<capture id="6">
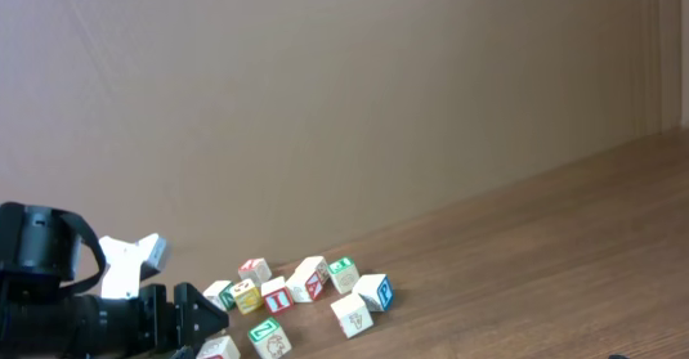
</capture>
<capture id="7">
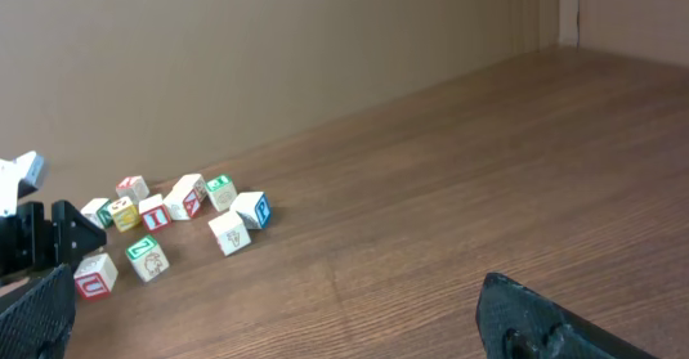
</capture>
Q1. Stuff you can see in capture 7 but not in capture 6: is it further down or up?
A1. Down.

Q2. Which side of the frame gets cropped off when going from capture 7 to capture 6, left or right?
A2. Right.

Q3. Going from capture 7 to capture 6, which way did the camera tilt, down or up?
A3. Up.

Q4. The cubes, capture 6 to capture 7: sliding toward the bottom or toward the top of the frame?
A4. Toward the top.

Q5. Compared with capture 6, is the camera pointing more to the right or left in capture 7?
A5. Right.

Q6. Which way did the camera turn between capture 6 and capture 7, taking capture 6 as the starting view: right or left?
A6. Right.

